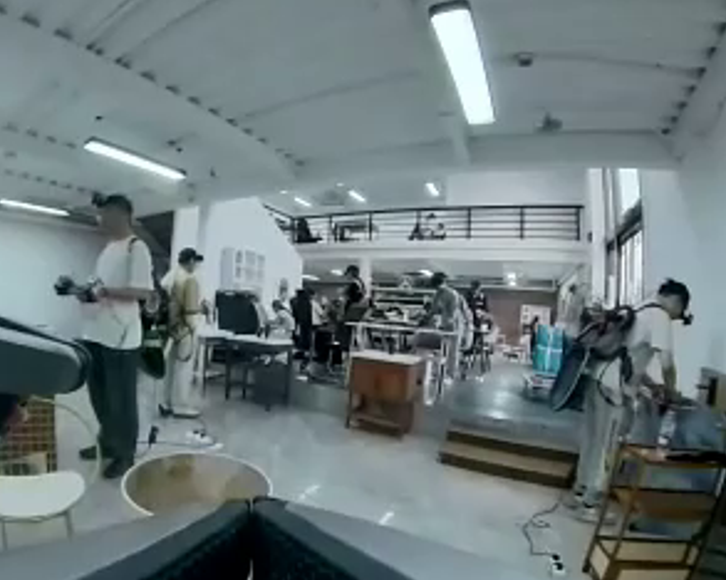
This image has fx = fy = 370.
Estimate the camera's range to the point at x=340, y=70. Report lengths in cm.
257.4 cm
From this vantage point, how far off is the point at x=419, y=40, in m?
2.048 m
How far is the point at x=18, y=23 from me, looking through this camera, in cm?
138.2 cm
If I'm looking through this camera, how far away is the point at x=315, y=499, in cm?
214.7 cm
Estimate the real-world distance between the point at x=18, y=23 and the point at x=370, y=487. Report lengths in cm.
387.4 cm
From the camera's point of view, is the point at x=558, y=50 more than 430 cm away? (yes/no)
no
